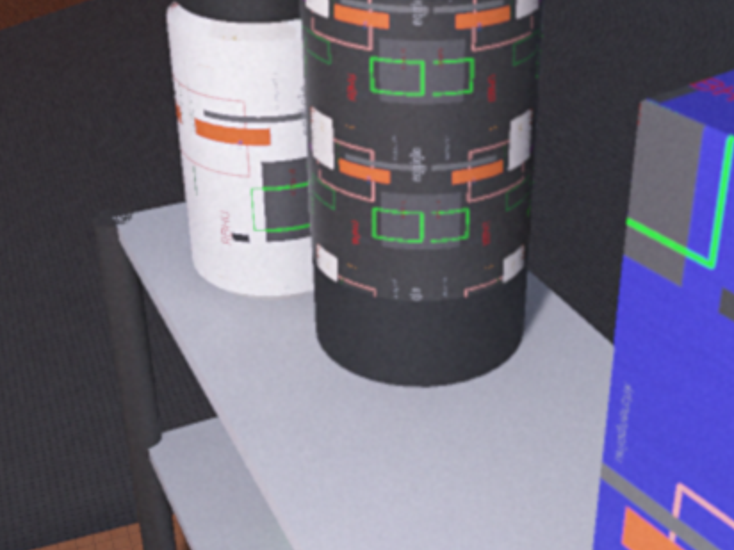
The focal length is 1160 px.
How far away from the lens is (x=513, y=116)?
407 mm

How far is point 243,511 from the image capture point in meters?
0.596

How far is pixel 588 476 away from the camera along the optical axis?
1.333 ft

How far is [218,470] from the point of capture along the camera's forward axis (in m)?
0.623

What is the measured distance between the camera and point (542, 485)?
40.3 cm

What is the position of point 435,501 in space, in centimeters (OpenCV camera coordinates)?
(2.4, 7.7, 39.8)

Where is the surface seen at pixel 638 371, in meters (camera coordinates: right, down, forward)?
(0.073, 0.026, 0.309)

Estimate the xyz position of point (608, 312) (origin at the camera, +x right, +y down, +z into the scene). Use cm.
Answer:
(48.5, 7.5, 231.2)

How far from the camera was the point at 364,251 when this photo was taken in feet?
1.402

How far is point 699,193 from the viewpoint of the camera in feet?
0.887

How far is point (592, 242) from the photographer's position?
8.373 feet

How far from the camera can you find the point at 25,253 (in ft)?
8.378
